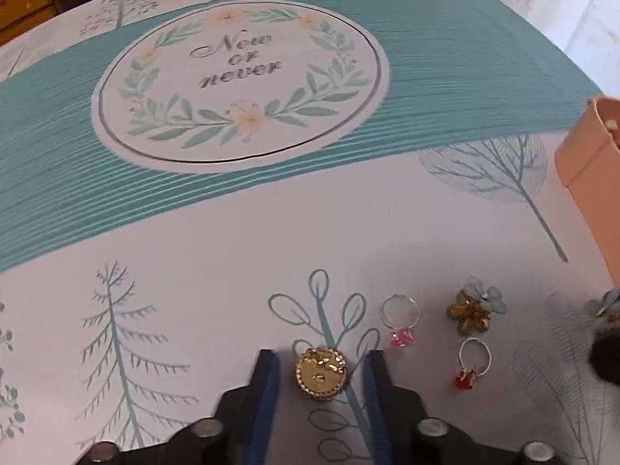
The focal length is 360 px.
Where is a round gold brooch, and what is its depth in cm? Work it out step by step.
Pixel: (320, 373)
Endpoints: (294, 373), (347, 373)
Size in pixels = 347 - 294 = 53 px
Real size: about 2.0 cm
Distance from the camera = focal length * real size / size in pixels = 360 * 2.0 / 53 = 13.6 cm
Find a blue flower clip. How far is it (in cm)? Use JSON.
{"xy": [477, 306], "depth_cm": 14.0}
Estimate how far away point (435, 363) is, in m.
0.132
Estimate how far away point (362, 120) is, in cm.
18.6
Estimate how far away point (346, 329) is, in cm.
13.7
